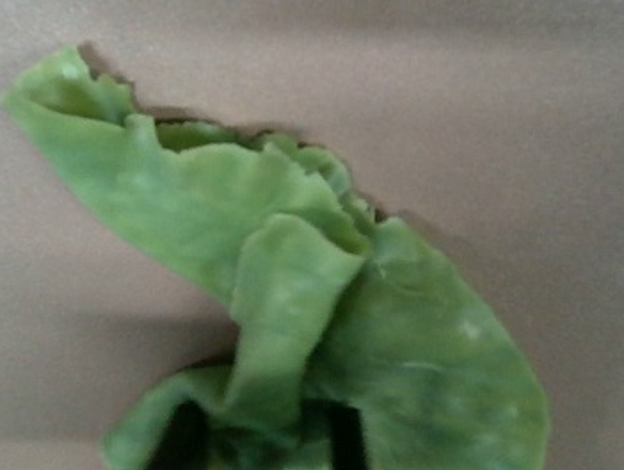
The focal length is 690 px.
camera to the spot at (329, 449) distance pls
153 millimetres or so.
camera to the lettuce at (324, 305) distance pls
129 millimetres or so.
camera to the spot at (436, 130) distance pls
133 millimetres or so.
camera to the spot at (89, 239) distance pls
145 millimetres or so.
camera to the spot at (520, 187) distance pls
138 millimetres or so.
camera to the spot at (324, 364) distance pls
144 millimetres or so.
